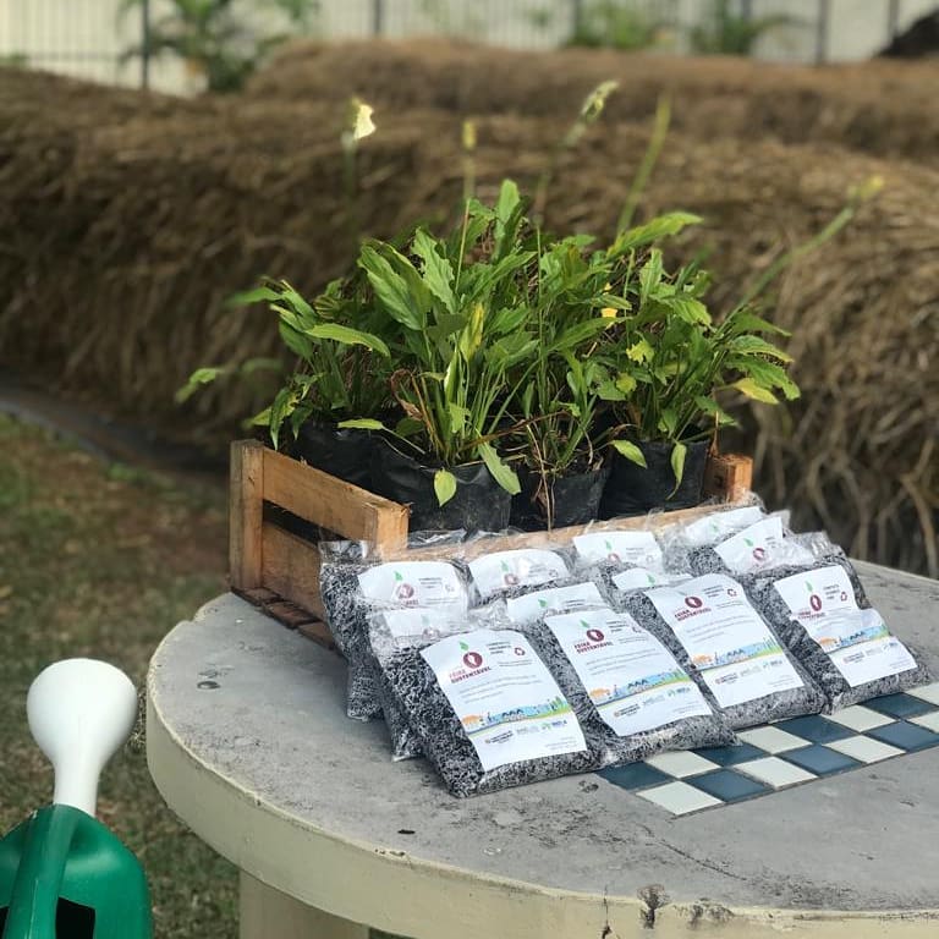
(1) Is the white paper label on bag at (504, 697)'s width bigger than 0.4 feet? (Y/N)
Solution: N
(2) longest dimension the white paper label on bag at (504, 697)
Measure in feet.
Solution: ~0.5 feet
(3) I need the width of the clear plastic bag of compost at (487, 712). Measure in feet.
Solution: ~0.4 feet
(4) Can u tell how long the wooden crate is
Measure in feet.
Solution: ~1.6 feet
(5) What's the z-distance of the white paper label on bag at (504, 697) from the camera in feet?
Solution: ~6.1 feet
(6) The black plastic nursery pot at (422, 494) — depth in feet?
Solution: ~6.8 feet
